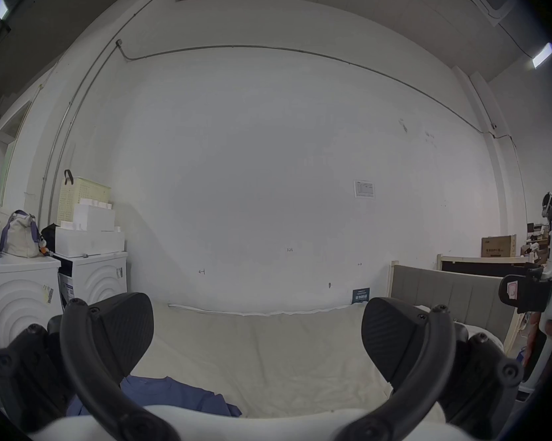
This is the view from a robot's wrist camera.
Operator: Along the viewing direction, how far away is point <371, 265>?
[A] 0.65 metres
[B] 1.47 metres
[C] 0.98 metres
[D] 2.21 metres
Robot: B
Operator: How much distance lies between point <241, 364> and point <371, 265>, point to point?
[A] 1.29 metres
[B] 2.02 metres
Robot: A
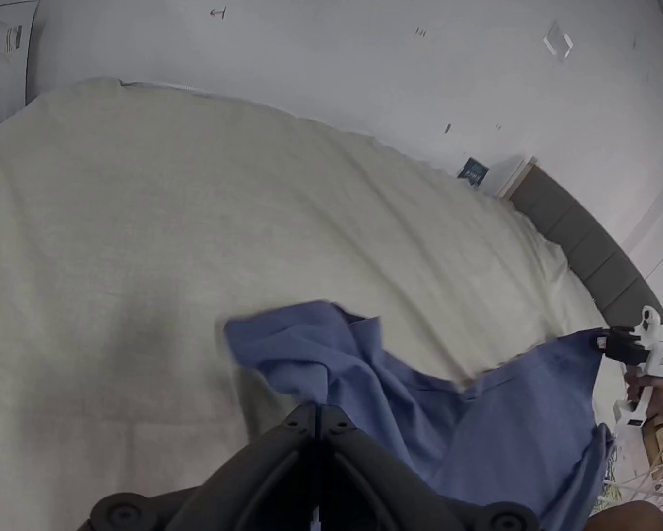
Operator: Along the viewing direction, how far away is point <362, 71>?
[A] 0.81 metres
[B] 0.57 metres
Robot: A
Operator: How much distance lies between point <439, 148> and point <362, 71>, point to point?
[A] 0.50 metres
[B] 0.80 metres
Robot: A
